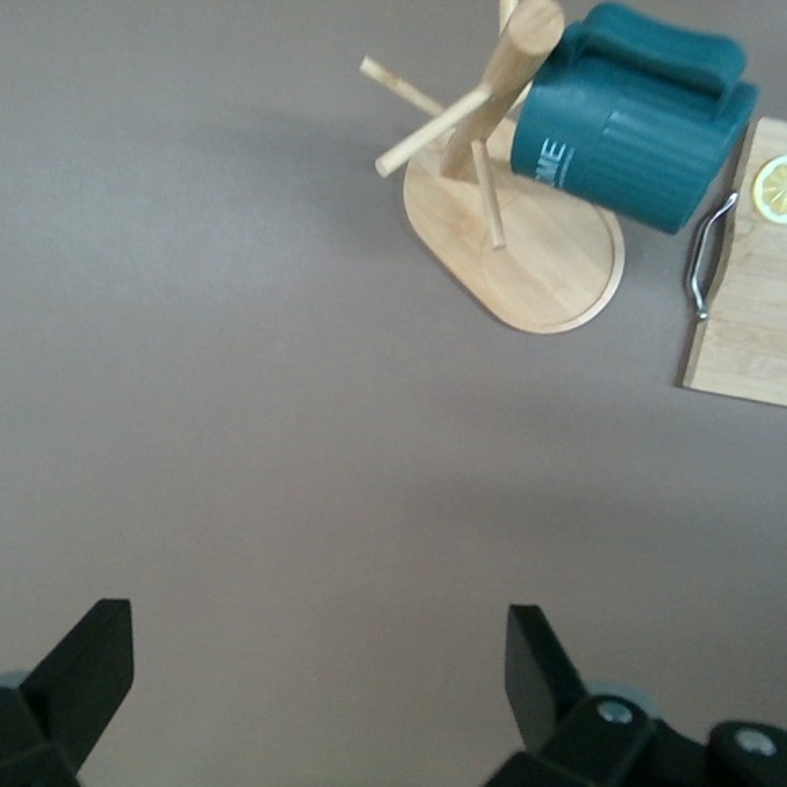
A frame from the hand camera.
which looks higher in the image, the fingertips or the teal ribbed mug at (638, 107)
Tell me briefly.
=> The teal ribbed mug at (638, 107) is higher in the image.
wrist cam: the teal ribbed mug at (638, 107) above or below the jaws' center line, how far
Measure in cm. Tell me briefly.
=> 18.9 centimetres up in the tool frame.
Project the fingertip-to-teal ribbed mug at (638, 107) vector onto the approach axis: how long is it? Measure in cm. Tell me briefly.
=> Approx. 15.3 centimetres.
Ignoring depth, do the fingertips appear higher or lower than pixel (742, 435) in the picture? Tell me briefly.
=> The fingertips are lower in the picture.
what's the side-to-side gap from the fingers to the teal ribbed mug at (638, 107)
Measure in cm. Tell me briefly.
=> Around 14.2 centimetres right.
